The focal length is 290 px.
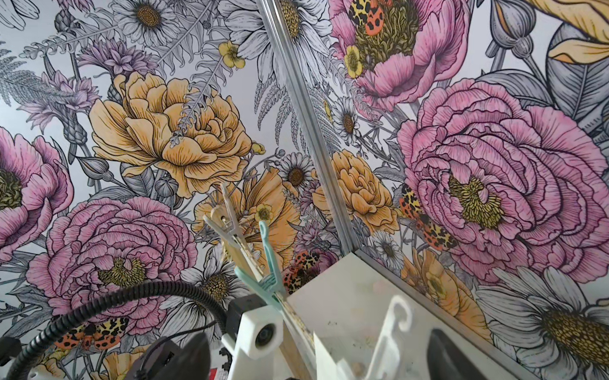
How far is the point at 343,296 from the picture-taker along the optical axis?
2.621 feet

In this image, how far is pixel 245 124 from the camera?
763 mm

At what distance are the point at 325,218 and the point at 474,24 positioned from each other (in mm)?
672

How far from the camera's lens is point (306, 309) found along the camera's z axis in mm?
809

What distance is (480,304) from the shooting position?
56.3 centimetres

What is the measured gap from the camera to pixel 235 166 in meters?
0.775

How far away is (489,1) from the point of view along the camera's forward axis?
312 mm

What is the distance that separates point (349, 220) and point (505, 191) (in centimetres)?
55.5

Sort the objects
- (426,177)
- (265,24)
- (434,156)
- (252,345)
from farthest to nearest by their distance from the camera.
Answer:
(265,24) → (426,177) → (434,156) → (252,345)

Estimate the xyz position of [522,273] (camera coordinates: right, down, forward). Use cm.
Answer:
(34.9, 12.4, 44.3)

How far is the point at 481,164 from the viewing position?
0.420 meters

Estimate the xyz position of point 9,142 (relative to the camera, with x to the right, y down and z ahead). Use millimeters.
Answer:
(-579, -89, 583)

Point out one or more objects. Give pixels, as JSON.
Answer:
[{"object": "white peg", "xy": [388, 337]}]

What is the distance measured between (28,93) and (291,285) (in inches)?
30.41

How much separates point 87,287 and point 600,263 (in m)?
0.947

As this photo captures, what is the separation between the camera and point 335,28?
0.569 meters

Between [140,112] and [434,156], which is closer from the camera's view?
[434,156]

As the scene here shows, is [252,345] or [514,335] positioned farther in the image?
[514,335]
